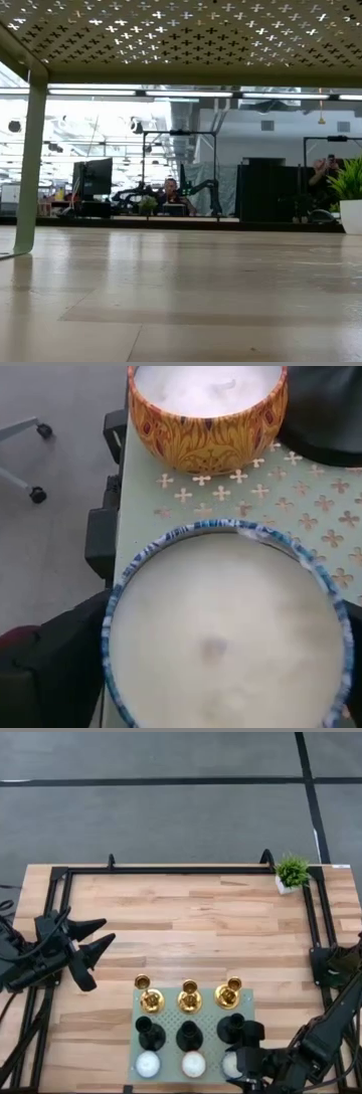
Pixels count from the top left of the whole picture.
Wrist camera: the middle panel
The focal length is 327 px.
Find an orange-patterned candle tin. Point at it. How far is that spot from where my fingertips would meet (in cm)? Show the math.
Where the fingertips would meet: at (218, 604), depth ≈ 10.9 cm
Orange-patterned candle tin: at (206, 411), depth ≈ 11.4 cm
Ahead = object depth − fingertip depth = 11.4 − 10.9 = 0.5 cm
Right of the fingertips ≈ -0.4 cm
Down from the fingertips ≈ -6.7 cm
Straight-line distance = √(ahead² + right² + down²) = √(0.5² + (-0.4)² + (-6.7)²) = 6.7 cm
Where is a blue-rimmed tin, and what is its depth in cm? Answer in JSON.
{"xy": [227, 629], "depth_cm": 8.0}
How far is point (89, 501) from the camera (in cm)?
135.0
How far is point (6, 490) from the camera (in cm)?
141.7
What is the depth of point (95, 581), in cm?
118.9
